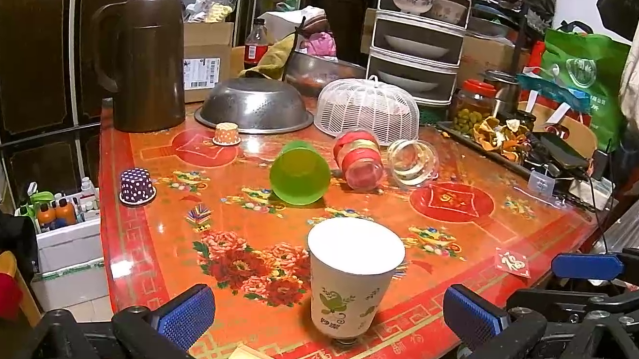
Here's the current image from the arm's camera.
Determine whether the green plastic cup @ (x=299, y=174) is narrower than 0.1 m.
Yep.

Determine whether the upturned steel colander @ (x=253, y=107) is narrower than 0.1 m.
Nope.

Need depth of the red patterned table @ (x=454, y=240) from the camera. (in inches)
17.0 in.

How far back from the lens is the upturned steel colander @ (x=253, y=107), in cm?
66.2 cm.

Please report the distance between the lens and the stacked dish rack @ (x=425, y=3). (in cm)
70.8 cm.

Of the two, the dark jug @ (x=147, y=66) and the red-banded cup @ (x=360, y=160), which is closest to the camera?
The red-banded cup.

